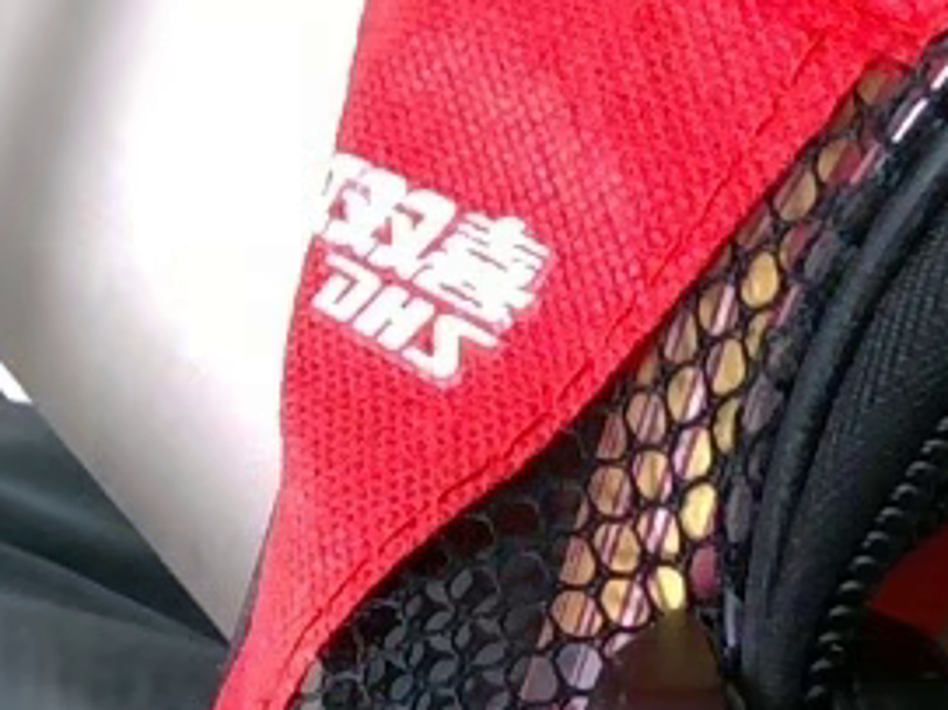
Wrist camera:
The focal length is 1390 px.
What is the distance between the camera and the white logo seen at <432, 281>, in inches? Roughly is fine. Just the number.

5

